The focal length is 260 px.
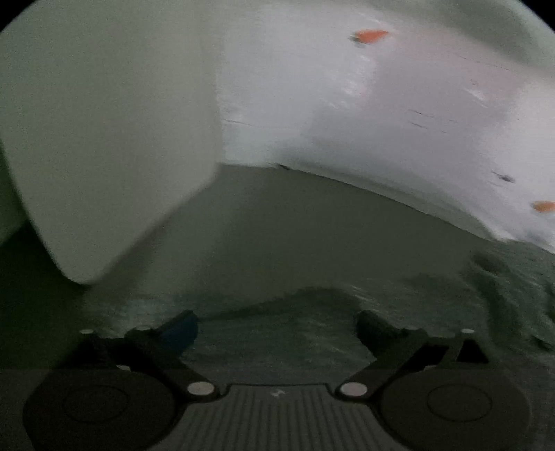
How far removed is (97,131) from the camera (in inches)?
10.67

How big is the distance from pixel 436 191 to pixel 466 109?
18.3 cm

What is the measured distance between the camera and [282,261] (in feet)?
1.238

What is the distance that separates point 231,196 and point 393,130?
0.340 meters

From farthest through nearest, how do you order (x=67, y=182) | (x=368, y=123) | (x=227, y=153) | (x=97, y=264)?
(x=227, y=153)
(x=368, y=123)
(x=97, y=264)
(x=67, y=182)

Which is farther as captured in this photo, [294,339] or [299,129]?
[299,129]

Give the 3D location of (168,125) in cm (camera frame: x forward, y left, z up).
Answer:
(38.6, 18.6, 21.8)

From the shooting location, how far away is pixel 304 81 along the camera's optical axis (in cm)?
44.0

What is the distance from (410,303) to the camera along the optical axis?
322 mm

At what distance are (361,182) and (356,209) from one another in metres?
0.085

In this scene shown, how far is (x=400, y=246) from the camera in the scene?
0.413 metres

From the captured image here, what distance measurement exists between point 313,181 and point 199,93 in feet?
1.001

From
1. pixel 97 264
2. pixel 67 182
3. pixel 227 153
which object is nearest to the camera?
pixel 67 182

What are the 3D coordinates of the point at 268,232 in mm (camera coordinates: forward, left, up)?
(421, 11, 30)

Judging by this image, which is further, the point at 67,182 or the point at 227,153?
the point at 227,153

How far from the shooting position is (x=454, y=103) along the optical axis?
0.321 m

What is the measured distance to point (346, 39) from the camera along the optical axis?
34.7 cm

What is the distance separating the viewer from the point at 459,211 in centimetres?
43.9

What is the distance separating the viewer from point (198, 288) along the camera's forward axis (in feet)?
1.094

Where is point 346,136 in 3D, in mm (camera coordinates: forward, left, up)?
(480, -145, 233)

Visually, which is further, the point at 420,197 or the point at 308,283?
the point at 420,197

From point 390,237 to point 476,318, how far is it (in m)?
0.207

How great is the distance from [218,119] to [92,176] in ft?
1.025
